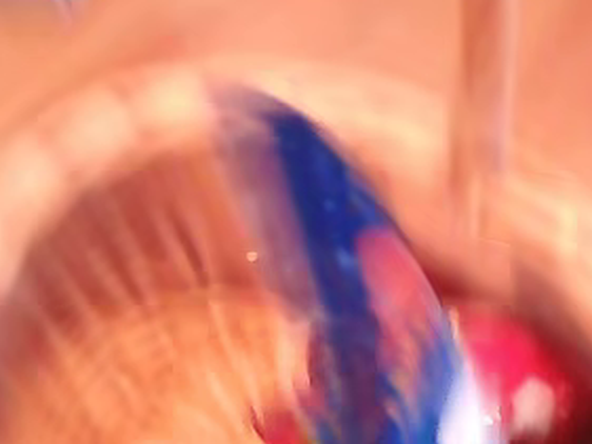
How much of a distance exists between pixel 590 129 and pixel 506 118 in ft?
0.12

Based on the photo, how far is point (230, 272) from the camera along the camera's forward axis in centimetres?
36.6

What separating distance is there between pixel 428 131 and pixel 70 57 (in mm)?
294

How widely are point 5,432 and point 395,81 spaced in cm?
25.5

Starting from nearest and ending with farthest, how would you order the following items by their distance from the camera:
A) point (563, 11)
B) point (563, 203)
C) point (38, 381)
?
point (563, 203), point (38, 381), point (563, 11)

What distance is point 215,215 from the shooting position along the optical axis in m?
0.34

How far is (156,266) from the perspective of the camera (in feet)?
1.15

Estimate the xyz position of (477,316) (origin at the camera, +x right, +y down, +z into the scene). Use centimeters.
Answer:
(5.1, 2.7, 26.7)

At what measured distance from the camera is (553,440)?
0.839 ft

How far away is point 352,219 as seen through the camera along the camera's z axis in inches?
5.94

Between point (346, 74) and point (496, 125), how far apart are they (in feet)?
0.26

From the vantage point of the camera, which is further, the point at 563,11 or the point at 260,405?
the point at 563,11

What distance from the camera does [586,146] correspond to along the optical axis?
0.41 metres

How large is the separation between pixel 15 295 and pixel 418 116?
0.13 metres

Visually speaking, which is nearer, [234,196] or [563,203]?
[563,203]

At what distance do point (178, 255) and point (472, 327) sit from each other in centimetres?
12.8

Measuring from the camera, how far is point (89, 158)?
0.30 metres

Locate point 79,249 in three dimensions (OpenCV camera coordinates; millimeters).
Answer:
(-72, 9, 320)

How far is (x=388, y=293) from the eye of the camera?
147 millimetres

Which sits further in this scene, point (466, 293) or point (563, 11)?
point (563, 11)

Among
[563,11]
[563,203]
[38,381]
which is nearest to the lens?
[563,203]

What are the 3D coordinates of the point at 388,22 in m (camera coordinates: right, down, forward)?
(0.046, -0.100, 0.483)

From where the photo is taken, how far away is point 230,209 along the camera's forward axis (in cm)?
33.8
